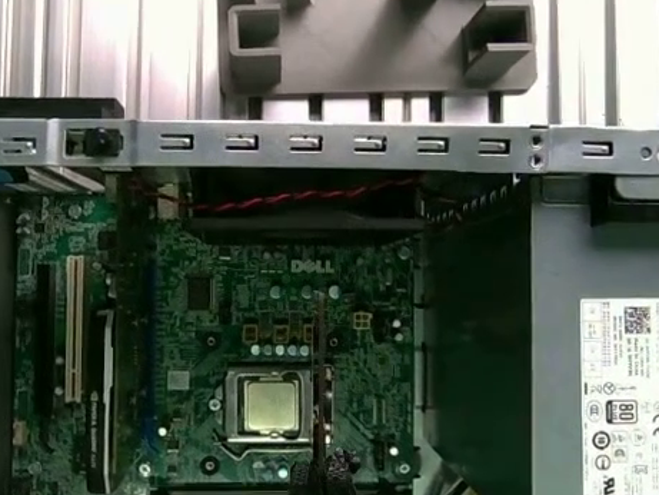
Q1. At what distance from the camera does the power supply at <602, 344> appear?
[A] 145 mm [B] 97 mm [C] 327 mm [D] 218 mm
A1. [D] 218 mm

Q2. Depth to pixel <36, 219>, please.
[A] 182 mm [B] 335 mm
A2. [B] 335 mm

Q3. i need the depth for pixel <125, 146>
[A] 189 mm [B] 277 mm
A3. [A] 189 mm

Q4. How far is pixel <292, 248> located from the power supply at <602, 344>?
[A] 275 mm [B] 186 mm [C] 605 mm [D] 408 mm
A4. [B] 186 mm

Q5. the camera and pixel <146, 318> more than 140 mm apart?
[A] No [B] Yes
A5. [B] Yes

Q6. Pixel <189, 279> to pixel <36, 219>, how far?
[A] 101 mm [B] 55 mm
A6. [A] 101 mm

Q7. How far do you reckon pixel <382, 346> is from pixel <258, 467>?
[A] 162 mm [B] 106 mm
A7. [B] 106 mm

